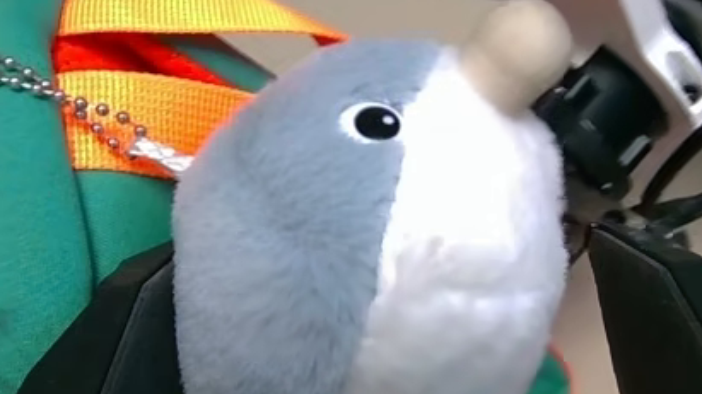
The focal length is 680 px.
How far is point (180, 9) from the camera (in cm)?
14.6
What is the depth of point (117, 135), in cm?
12.7
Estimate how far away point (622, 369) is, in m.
0.106
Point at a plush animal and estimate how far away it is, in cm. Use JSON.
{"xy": [362, 292], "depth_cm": 8.8}
